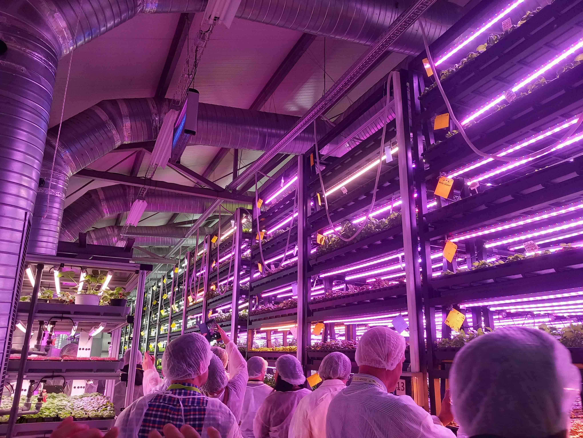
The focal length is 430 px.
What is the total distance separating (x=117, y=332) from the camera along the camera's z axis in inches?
223

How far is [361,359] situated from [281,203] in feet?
19.5

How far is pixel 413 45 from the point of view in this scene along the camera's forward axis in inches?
219

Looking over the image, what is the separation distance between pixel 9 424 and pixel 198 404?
7.57 ft

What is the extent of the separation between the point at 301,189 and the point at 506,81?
3.68m

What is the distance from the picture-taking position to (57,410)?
3799mm

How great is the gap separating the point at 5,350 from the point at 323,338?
4262mm

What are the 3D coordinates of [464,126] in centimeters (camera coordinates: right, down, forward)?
(175, -93, 431)

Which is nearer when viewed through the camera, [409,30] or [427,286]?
[427,286]

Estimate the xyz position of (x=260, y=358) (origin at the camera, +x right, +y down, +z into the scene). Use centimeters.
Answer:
(-39, 174, 535)

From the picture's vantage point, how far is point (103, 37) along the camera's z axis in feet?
21.0

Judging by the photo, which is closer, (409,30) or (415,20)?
(415,20)

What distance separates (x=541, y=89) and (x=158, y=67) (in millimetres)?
6144

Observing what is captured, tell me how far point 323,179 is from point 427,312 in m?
2.98

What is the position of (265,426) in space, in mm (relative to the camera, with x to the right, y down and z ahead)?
(-232, 1891, 3893)

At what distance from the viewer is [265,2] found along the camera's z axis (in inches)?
198

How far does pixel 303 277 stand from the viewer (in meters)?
6.71

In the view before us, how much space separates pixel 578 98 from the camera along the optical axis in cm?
312

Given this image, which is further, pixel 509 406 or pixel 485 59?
pixel 485 59

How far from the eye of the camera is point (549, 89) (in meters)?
3.35

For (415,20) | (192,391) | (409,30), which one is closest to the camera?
(192,391)

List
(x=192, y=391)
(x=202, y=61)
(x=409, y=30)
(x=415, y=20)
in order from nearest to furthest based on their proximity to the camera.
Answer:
1. (x=192, y=391)
2. (x=415, y=20)
3. (x=409, y=30)
4. (x=202, y=61)

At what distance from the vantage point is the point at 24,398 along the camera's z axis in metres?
4.75
